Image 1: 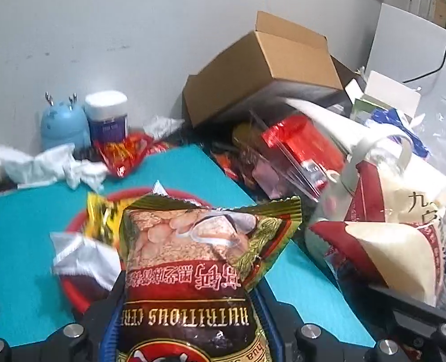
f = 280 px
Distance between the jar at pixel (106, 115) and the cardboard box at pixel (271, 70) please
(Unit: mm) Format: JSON {"value_mm": 269}
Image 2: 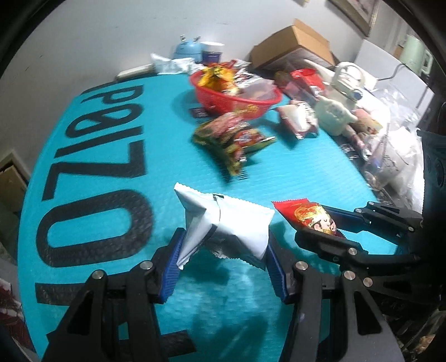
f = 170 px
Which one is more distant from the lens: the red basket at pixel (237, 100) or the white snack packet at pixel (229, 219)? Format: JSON {"value": "red basket"}
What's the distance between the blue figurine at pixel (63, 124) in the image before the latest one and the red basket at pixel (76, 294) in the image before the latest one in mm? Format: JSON {"value_mm": 281}
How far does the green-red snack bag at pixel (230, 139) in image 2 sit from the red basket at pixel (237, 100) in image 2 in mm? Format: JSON {"value_mm": 80}
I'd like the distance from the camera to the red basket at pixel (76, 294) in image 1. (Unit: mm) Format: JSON {"value_mm": 192}
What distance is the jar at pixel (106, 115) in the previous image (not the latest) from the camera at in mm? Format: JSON {"value_mm": 415}
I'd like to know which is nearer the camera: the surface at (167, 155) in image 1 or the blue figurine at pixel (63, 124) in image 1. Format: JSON {"value": "blue figurine at pixel (63, 124) in image 1"}
